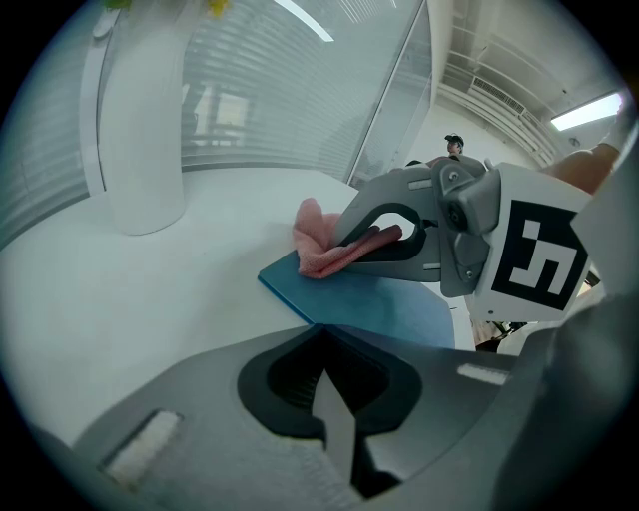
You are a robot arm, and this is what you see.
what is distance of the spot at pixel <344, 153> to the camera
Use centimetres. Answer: The camera is 76.8 cm from the spot at pixel <344, 153>.
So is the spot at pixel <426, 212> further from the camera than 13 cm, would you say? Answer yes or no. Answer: No.
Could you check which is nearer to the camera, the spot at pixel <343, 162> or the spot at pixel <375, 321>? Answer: Going with the spot at pixel <375, 321>.
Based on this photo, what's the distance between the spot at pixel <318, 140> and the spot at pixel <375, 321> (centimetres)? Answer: About 70.4 cm, straight-line.
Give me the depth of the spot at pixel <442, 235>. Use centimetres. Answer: 9.4 cm.
